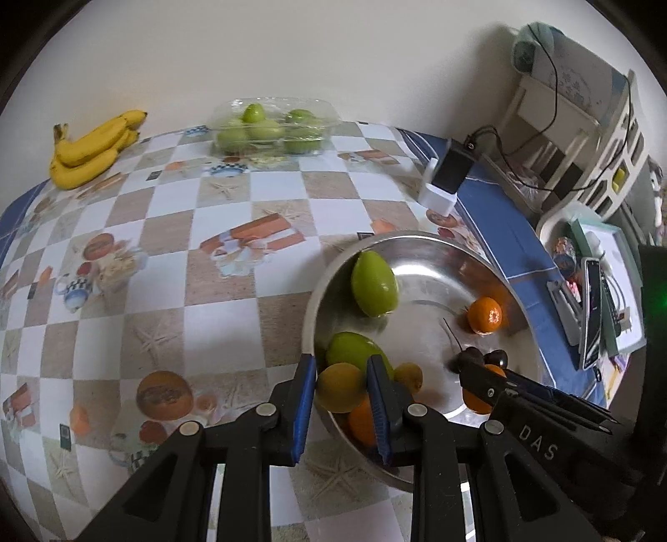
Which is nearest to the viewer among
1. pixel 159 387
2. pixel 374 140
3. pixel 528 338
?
pixel 159 387

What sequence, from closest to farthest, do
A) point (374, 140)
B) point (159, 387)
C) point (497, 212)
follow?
1. point (159, 387)
2. point (497, 212)
3. point (374, 140)

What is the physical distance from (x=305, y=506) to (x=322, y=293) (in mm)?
160

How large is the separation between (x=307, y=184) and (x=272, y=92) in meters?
0.25

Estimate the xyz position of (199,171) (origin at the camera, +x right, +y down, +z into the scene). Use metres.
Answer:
(-0.187, -0.164, 0.280)

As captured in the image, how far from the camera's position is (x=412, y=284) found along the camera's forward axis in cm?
24.8

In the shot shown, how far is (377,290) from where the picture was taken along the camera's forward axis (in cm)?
20.0

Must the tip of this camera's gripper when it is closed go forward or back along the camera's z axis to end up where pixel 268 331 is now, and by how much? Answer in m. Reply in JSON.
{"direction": "forward", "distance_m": 0.069}

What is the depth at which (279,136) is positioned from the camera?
11.34 inches

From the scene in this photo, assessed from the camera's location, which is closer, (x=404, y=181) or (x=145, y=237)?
(x=145, y=237)

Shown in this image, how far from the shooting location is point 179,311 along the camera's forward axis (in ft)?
0.62

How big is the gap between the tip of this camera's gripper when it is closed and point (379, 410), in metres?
0.05

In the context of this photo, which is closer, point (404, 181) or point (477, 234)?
point (477, 234)

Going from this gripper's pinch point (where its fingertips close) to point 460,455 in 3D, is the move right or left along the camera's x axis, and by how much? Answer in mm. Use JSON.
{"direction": "right", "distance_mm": 40}

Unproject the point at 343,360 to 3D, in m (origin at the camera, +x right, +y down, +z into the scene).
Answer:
(0.004, 0.045, 0.169)

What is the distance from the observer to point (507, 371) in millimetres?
157

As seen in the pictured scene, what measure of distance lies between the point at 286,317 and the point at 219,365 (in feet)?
0.22

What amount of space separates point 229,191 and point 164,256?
4.39 inches

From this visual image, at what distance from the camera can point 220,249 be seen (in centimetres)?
22.7

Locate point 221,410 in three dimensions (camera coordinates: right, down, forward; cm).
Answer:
(-8.6, 8.5, 16.0)

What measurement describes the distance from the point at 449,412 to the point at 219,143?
0.42m

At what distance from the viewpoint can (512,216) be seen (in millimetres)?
385

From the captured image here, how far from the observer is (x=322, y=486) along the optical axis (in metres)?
0.14

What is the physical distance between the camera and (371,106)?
415 millimetres

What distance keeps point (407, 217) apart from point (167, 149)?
0.40m

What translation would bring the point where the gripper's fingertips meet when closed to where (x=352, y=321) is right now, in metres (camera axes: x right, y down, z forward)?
(0.012, -0.011, 0.085)

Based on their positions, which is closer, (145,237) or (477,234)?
(145,237)
